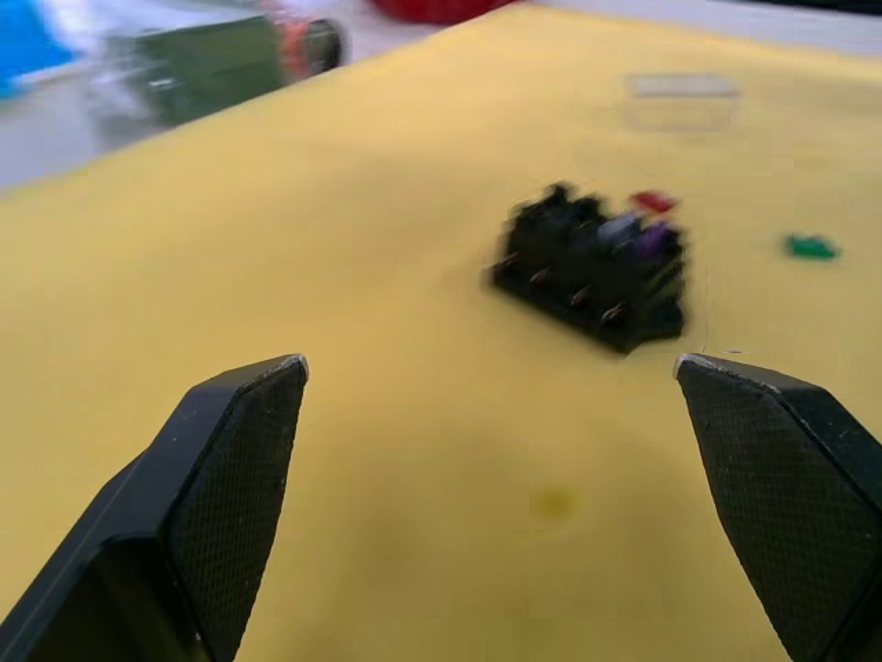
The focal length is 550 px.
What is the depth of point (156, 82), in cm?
38.8
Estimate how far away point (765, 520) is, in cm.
7.5
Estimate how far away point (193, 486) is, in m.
0.061
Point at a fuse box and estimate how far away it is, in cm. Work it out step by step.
Location: (591, 266)
Edges: (506, 234), (682, 302)
Apparent span = sqrt((682 - 506)^2 + (302 - 234)^2) = 189 px
True span: about 6.8 cm
Depth = focal length * true span / apparent span = 550 * 6.8 / 189 = 19.8 cm
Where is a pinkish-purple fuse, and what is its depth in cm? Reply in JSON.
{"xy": [647, 243], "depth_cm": 18.5}
